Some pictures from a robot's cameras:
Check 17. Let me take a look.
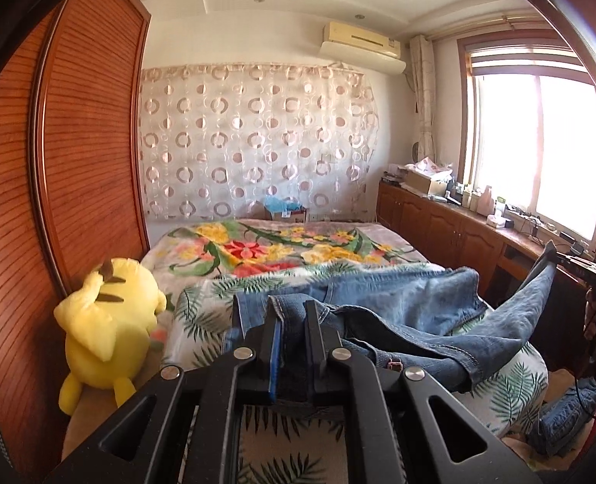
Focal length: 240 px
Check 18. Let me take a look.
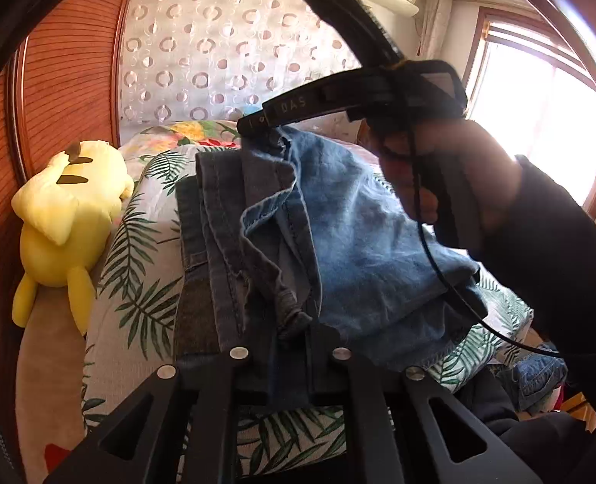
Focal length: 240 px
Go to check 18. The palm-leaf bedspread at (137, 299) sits sixteen centimetres from the camera.
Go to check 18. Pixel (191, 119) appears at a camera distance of one hundred sixty-seven centimetres.
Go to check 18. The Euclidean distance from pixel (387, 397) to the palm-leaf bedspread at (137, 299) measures eighteen centimetres.
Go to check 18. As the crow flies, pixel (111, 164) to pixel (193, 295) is fifty-one centimetres.
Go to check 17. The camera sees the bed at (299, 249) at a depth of one hundred twenty-five centimetres.
